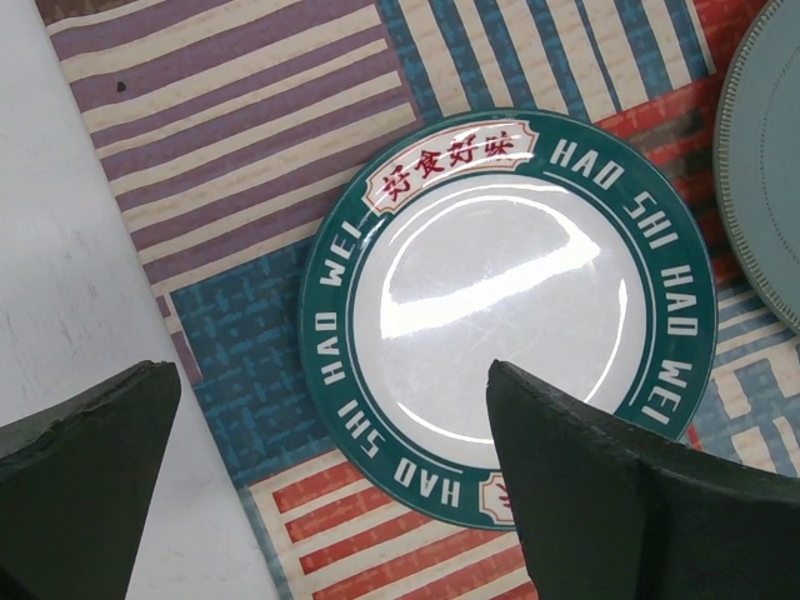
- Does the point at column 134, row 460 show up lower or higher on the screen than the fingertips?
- lower
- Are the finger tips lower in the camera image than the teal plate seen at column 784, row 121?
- yes
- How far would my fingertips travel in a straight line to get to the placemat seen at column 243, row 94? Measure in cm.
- 18.0 centimetres
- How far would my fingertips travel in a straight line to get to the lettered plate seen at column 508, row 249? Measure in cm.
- 15.8 centimetres
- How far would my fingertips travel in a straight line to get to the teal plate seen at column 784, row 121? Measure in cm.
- 28.0 centimetres
